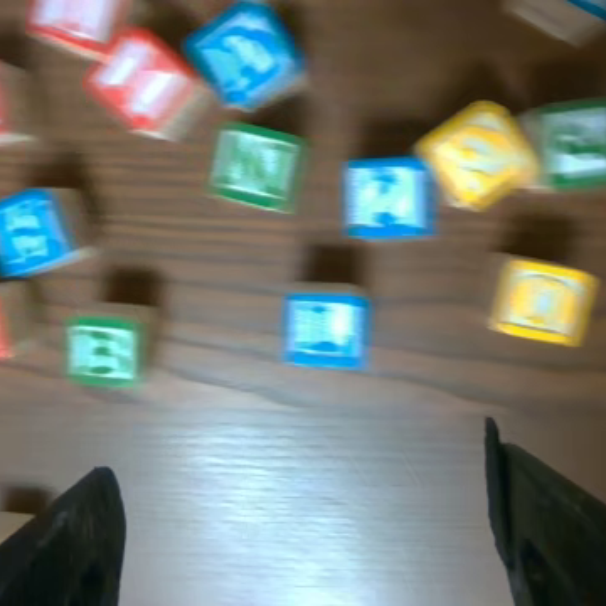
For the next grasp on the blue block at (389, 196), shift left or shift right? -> right
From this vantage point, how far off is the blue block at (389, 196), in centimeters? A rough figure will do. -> 21
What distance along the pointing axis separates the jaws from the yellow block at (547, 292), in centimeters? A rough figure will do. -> 13
